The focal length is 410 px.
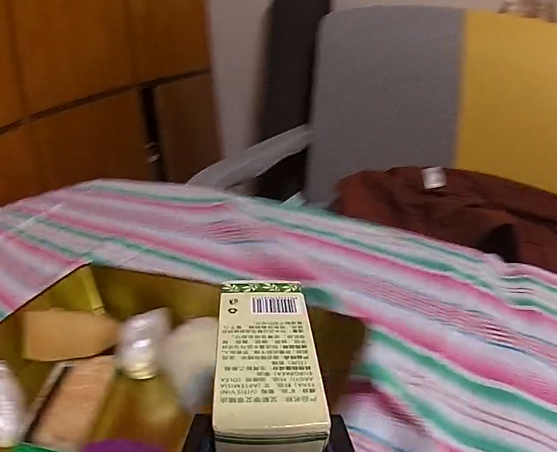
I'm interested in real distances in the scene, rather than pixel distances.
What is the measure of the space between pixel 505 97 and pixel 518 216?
10.64 inches

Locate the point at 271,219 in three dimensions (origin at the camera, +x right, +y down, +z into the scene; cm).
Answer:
(-0.8, -0.8, 50.9)

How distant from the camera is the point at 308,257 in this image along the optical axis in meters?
0.418

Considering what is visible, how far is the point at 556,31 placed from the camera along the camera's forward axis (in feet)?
2.327

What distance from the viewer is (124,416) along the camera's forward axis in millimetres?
246

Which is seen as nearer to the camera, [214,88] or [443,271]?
[443,271]

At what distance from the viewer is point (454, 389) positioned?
0.247 meters

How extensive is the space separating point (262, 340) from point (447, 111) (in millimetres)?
895

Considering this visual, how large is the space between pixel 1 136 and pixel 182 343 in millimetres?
844

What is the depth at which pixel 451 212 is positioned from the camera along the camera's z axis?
76.4cm

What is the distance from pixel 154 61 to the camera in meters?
1.180

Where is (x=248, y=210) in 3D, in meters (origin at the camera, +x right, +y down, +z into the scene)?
(-0.039, -0.021, 0.540)

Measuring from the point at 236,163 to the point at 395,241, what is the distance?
1.533 ft

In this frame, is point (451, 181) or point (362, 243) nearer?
point (362, 243)

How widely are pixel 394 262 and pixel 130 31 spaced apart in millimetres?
1067

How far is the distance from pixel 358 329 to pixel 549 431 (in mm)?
153

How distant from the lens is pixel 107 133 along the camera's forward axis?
1.082 metres

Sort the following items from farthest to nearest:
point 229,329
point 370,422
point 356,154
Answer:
point 356,154, point 370,422, point 229,329

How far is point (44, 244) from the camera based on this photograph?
1.747ft

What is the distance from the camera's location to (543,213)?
73.7 centimetres

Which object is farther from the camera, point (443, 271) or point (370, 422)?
point (443, 271)

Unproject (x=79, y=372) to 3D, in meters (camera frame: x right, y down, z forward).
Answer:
(-0.147, 0.102, 0.262)

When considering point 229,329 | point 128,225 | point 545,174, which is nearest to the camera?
point 229,329
